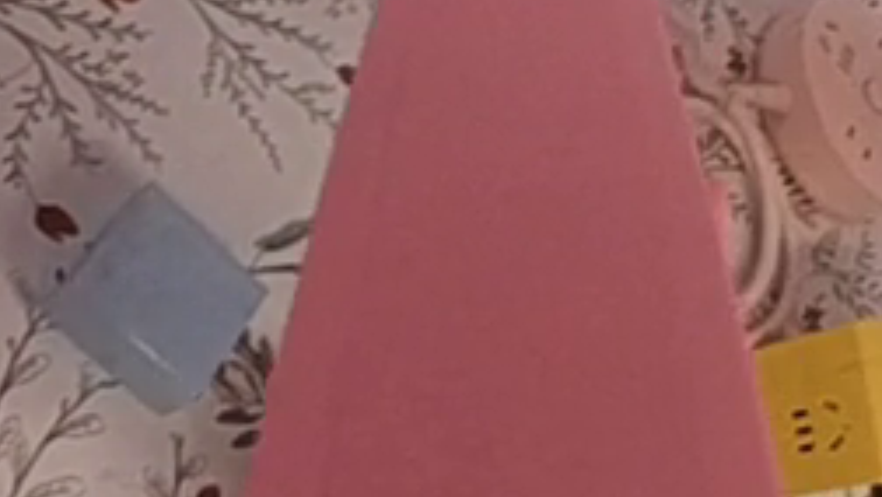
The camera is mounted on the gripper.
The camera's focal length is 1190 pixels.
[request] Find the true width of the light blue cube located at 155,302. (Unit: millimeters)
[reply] 43 millimeters
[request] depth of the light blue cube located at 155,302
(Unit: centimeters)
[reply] 28.0 centimeters
